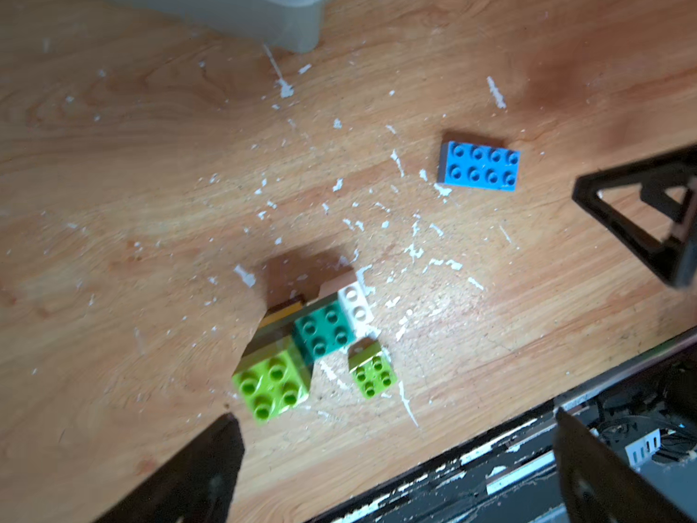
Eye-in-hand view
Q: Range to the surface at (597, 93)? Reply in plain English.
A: The range from the camera to the surface at (597, 93) is 0.252 meters.
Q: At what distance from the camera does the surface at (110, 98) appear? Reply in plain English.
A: The photo places the surface at (110, 98) at a depth of 0.240 meters.
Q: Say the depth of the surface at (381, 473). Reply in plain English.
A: The surface at (381, 473) is at a depth of 0.314 meters.
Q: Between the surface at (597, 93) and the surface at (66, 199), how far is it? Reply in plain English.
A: Straight-line distance, the surface at (66, 199) to the surface at (597, 93): 0.435 meters.
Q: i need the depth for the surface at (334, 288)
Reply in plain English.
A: The range from the camera to the surface at (334, 288) is 0.263 meters.
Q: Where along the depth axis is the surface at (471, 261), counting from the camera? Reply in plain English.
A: The distance from the camera to the surface at (471, 261) is 0.278 meters.
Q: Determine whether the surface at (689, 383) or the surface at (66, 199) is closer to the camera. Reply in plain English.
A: From the camera's viewpoint, the closer of the surface at (689, 383) and the surface at (66, 199) is the surface at (66, 199).
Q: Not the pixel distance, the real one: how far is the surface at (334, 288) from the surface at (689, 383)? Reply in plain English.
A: Measured point to point, the surface at (334, 288) and the surface at (689, 383) are 0.398 meters apart.
